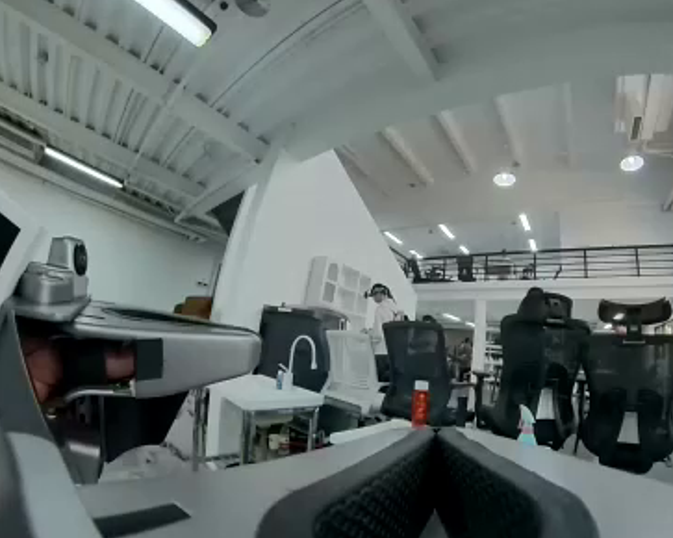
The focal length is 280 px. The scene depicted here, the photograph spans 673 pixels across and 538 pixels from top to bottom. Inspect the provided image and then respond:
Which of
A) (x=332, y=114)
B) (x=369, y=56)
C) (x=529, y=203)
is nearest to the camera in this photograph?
(x=369, y=56)

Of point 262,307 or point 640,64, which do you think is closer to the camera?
point 640,64

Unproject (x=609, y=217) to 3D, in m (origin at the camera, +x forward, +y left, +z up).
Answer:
(4.024, -5.536, 1.261)

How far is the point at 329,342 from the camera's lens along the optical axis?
2049mm

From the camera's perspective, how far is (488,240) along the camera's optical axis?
6.434 metres

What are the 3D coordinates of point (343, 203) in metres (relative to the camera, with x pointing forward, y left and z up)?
(4.341, -0.091, 1.000)

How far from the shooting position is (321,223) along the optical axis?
3932 millimetres

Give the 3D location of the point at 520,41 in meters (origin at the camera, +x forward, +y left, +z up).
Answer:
(1.104, -0.885, 1.310)

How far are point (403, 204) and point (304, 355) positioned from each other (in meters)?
6.501

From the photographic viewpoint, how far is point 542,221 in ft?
17.654

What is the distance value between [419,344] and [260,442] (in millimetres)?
1340

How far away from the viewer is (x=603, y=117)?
124.77 inches

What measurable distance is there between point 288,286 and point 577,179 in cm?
620.0

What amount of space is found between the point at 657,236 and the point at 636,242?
18.72 inches

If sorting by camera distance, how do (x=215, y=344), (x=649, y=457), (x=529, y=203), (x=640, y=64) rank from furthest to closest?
(x=529, y=203) > (x=640, y=64) > (x=649, y=457) > (x=215, y=344)

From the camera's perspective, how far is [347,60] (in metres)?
1.711

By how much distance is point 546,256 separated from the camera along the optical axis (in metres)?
4.958

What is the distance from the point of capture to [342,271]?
3.925m

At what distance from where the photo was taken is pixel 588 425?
0.878 metres

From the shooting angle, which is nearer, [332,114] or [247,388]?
[247,388]

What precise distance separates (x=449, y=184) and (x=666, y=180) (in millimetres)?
5215

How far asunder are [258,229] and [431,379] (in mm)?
1748

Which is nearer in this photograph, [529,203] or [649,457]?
[649,457]
